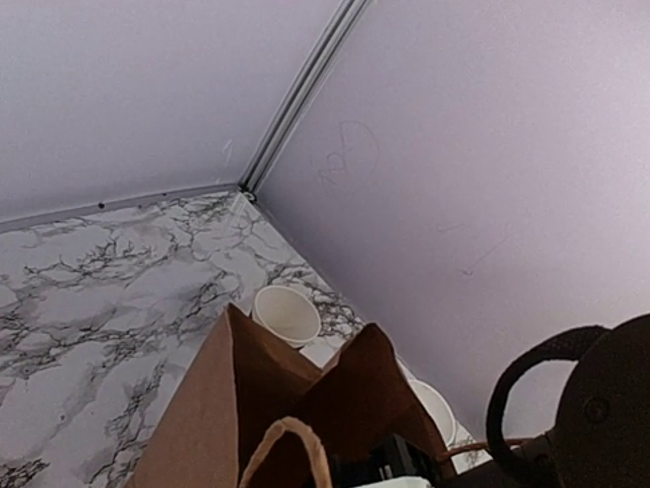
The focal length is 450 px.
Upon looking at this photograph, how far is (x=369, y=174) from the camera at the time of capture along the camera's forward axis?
2.652 feet

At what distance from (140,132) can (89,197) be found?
0.13 m

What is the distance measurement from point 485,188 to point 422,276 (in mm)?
193

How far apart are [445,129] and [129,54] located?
1.627 feet

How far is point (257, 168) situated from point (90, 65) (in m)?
0.46

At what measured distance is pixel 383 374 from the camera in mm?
249

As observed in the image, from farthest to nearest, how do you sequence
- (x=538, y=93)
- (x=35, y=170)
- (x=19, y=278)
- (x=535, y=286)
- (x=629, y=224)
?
(x=535, y=286) → (x=538, y=93) → (x=629, y=224) → (x=35, y=170) → (x=19, y=278)

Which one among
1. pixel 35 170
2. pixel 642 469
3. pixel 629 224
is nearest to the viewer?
pixel 642 469

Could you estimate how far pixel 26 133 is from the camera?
0.49m

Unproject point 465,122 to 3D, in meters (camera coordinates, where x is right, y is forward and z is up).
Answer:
(0.226, 0.693, 0.198)

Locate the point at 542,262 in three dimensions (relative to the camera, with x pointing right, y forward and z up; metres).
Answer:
(0.343, 0.661, -0.025)

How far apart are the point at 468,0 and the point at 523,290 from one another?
1.581 ft

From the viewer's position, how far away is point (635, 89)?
1.742 ft

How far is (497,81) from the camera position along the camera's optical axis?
0.65 m

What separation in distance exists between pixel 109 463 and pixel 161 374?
0.444 feet

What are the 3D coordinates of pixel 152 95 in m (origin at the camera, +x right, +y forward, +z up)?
(-0.253, 0.612, 0.220)

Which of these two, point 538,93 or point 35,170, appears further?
point 538,93

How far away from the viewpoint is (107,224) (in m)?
0.64

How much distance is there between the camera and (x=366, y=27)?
75.4cm

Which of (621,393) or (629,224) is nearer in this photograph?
(621,393)

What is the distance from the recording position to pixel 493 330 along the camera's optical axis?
724 millimetres

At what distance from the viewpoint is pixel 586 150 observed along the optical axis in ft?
1.95

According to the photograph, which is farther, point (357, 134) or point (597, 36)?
point (357, 134)
